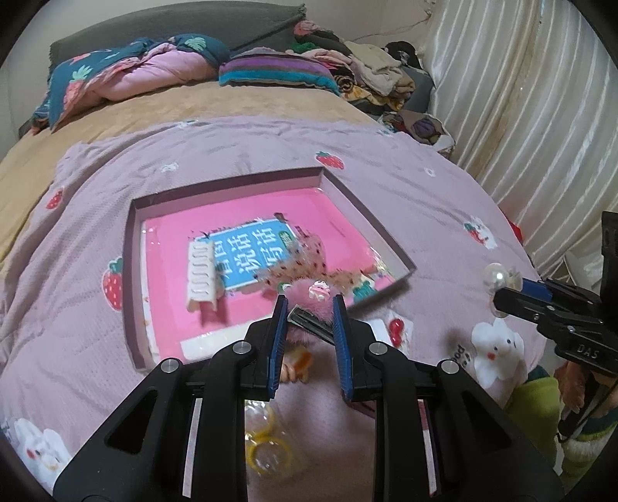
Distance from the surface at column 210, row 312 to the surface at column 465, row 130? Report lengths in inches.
74.2 in

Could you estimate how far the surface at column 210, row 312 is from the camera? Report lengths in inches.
8.5 in

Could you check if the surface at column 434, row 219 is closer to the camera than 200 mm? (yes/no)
no

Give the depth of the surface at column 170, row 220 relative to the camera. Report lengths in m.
0.285 m

